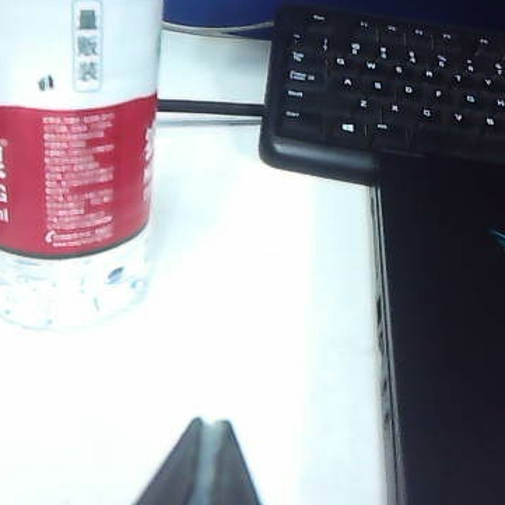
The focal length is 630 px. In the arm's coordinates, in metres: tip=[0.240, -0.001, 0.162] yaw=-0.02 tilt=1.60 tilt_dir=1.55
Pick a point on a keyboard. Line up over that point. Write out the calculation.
Keyboard: pixel (361, 86)
Where the gripper would land: below the picture
Gap right in the picture: about 0.067 m
Gap up in the picture: about 0.301 m
Picture right, in the arm's axes = (cos(yaw), sin(yaw)) = (cos(-0.02), sin(-0.02)) = (1.000, -0.020)
Picture up, in the arm's axes = (-sin(yaw), cos(yaw)) = (0.020, 1.000)
Move = gap right * picture right + gap up * picture up = 0.067 * (1.000, -0.020) + 0.301 * (0.020, 1.000) = (0.073, 0.300) m
Target = tip + move = (0.240, -0.001) + (0.073, 0.300) = (0.313, 0.299) m
Distance to move = sqrt(0.073^2 + 0.300^2) = 0.309 m
Lined up before moving (within 0.02 m)? 0.309 >= 0.02, so no
